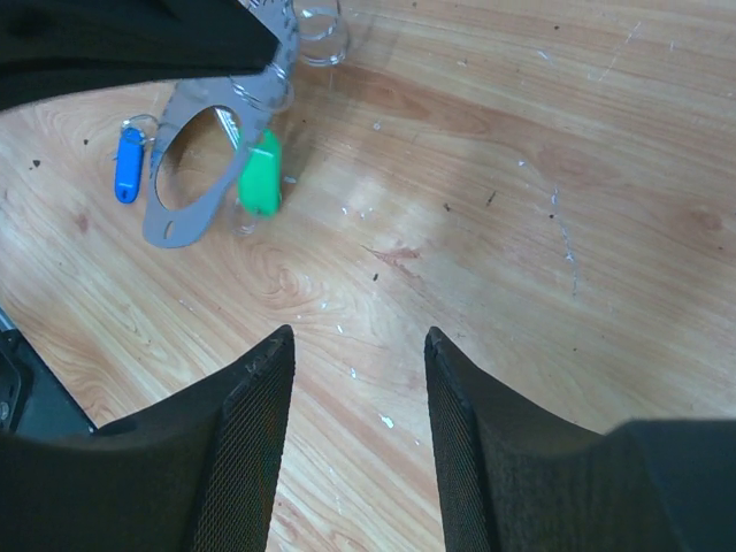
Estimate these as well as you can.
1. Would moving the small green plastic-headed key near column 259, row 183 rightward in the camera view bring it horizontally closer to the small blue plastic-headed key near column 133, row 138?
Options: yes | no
no
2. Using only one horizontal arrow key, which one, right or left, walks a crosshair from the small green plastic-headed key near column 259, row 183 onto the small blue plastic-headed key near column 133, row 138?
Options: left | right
left
